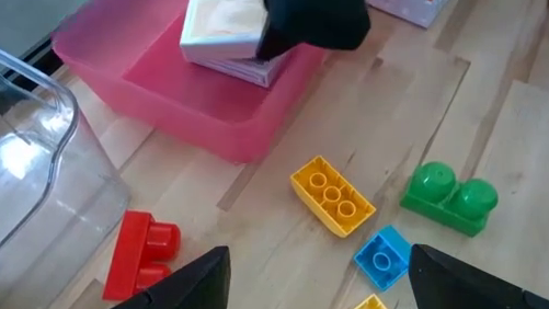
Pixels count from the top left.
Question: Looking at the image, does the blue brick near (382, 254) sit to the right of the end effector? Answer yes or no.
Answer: Yes

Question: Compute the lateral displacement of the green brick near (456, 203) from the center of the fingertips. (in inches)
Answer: 4 inches to the right

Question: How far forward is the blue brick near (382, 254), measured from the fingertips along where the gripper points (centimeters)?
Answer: 12 centimeters

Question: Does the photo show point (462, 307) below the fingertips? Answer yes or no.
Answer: Yes

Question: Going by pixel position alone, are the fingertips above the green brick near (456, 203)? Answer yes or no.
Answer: No

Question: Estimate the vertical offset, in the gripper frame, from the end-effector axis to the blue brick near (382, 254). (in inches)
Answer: 3 inches down

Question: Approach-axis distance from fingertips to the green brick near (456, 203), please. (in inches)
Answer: 6 inches

